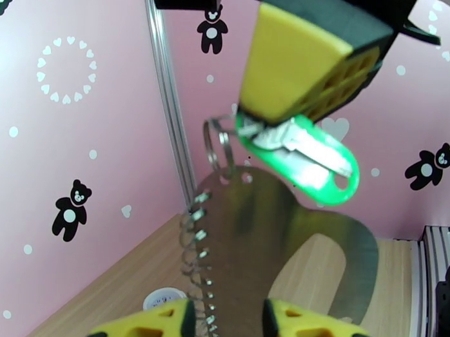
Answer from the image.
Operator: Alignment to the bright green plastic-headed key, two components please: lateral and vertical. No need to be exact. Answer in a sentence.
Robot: Depth aside, aligning with the bright green plastic-headed key needs a move of 2 cm right and 5 cm up.
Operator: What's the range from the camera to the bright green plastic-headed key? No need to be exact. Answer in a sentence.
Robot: The camera's distance to the bright green plastic-headed key comes out to 9 cm.
